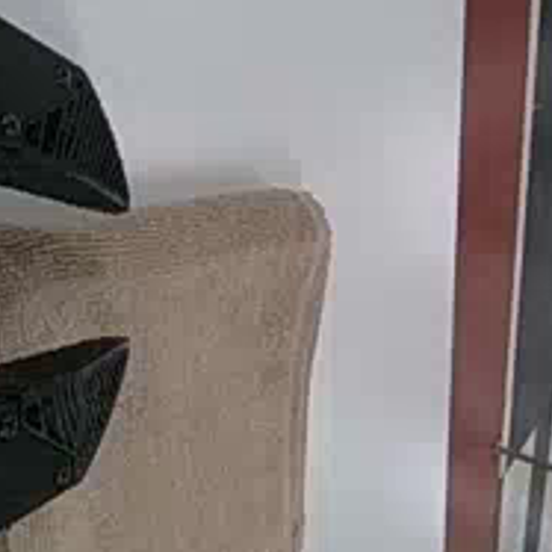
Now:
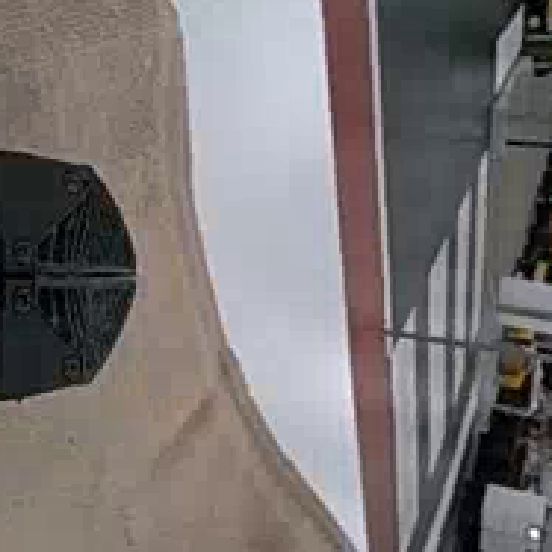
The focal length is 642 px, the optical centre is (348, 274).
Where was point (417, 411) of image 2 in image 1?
[525, 540]
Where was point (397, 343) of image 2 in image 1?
[511, 465]
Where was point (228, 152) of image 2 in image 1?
[351, 323]
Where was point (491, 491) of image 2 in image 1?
out of view
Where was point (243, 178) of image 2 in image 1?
[361, 344]
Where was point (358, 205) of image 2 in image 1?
[489, 317]
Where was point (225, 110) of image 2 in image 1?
[354, 290]
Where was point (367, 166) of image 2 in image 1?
[503, 280]
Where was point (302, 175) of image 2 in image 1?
[417, 338]
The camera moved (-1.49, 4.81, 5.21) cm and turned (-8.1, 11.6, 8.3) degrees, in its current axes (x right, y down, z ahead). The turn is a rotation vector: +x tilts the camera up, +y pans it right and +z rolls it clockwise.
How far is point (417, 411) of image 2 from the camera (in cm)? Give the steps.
Match in image 1: (525, 540)
Lens distortion: small
With the camera's turn undone = (525, 540) rotated by (8.1, -11.6, -8.3) degrees = (413, 415)
Shift in x = 413 - 417 = -4 px, too small to triangulate
Estimated depth ≈ 487.2 cm
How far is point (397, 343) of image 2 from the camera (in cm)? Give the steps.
Match in image 1: (511, 465)
Lens distortion: small
With the camera's turn undone = (511, 465) rotated by (8.1, -11.6, -8.3) degrees = (393, 350)
Shift in y = 350 - 343 = 7 px, too small to triangulate
Estimated depth ≈ 409.9 cm
